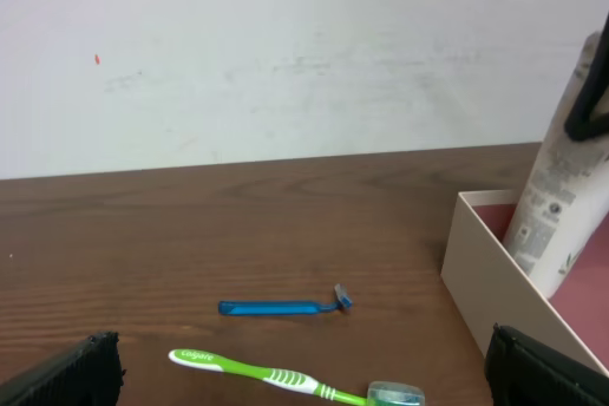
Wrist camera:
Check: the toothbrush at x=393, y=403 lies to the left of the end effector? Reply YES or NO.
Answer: NO
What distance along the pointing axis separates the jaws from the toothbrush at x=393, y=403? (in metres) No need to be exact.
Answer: 0.10 metres or so.
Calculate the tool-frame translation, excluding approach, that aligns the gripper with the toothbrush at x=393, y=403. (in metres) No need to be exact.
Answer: The gripper should go 0.06 metres right and 0.15 metres down.
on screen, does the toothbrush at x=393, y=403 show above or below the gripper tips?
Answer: The toothbrush at x=393, y=403 appears below the gripper tips in the image.
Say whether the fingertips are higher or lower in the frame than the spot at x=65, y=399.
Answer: The fingertips are higher in the frame.
